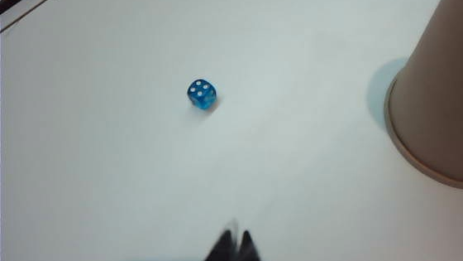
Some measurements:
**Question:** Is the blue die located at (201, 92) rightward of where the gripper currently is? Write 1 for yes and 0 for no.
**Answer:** 0

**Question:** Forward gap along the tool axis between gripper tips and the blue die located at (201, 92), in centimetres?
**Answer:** 11.1

